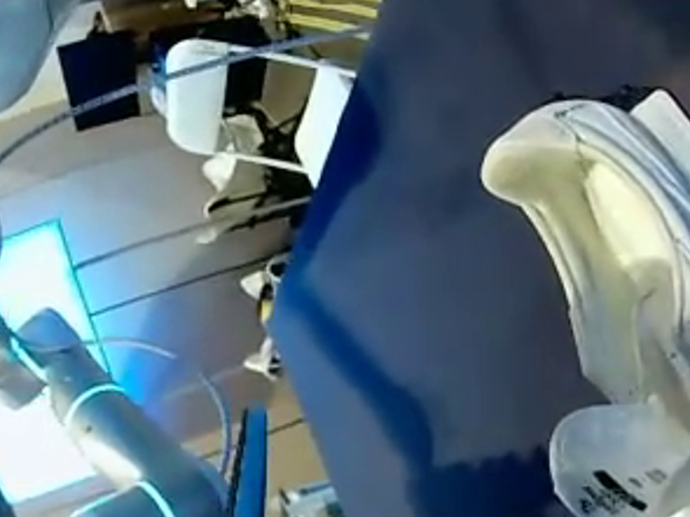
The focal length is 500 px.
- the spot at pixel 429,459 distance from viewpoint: 56.4 cm
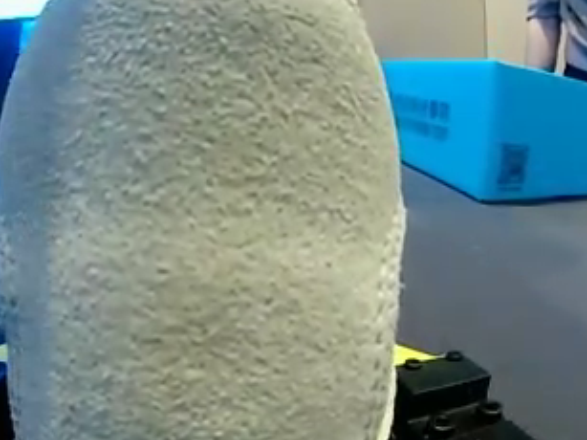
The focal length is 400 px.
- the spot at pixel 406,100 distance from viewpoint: 52.0 cm
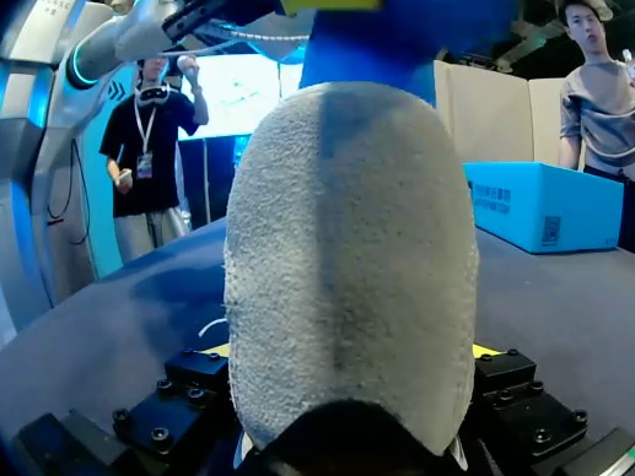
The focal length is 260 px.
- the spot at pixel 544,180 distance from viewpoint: 25.9 cm
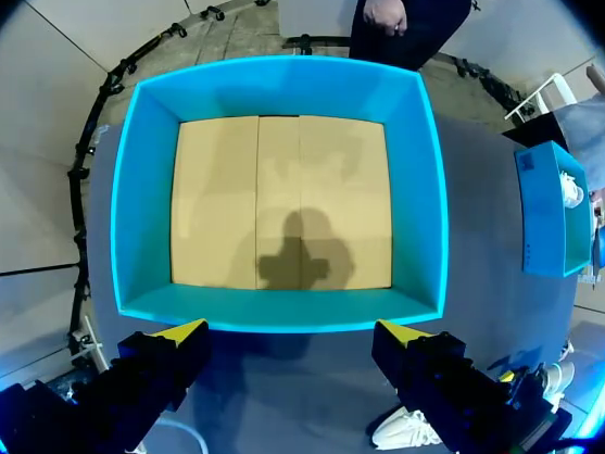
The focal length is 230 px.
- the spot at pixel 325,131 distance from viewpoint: 34.7 cm
